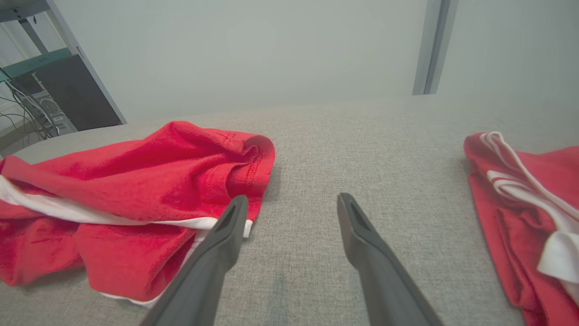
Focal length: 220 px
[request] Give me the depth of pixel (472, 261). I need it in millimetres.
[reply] 135
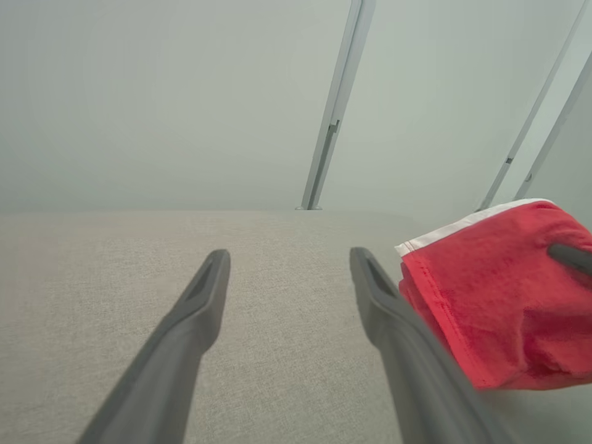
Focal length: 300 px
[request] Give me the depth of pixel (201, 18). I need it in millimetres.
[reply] 594
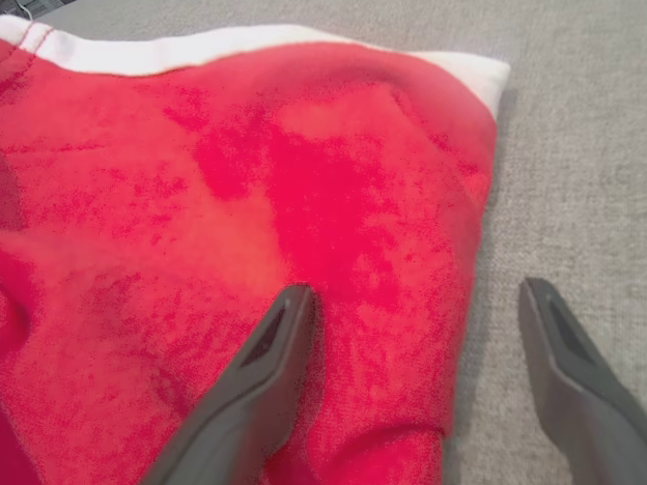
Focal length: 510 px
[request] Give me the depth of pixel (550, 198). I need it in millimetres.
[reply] 111
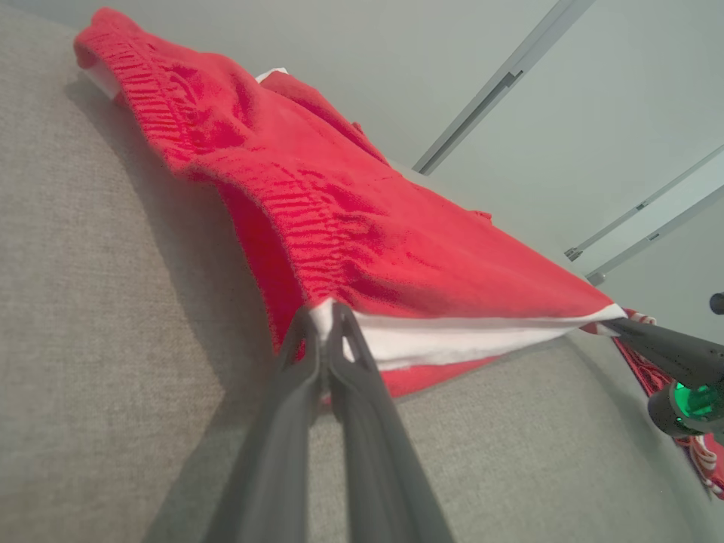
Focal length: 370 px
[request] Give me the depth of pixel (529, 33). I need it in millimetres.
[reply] 675
